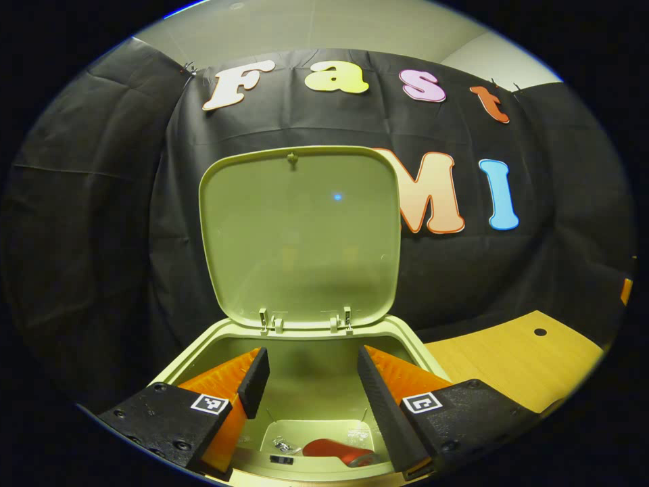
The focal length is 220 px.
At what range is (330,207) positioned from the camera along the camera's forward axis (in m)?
0.180

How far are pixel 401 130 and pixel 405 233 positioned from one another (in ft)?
1.202

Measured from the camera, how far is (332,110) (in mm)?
543

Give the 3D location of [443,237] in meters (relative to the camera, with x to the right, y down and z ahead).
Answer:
(0.348, -0.022, 0.558)

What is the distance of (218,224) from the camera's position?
17.6cm

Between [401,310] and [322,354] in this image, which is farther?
[401,310]

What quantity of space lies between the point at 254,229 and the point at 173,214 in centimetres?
57.7

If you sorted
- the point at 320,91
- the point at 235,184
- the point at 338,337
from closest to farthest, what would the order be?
the point at 235,184 < the point at 338,337 < the point at 320,91

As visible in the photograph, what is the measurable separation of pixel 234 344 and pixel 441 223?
60.1cm

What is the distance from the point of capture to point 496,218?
0.531m

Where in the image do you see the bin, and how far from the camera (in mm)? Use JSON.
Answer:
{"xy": [190, 352], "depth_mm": 139}

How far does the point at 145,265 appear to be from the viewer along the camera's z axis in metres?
0.533

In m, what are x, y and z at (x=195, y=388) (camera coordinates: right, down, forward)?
(-0.061, 0.080, 0.065)

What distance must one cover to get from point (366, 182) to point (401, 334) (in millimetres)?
168

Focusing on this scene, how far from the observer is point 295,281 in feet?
0.649

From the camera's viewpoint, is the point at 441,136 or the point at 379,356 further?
the point at 441,136

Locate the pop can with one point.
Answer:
[336,451]

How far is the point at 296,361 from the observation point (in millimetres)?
207

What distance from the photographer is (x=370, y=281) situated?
7.89 inches
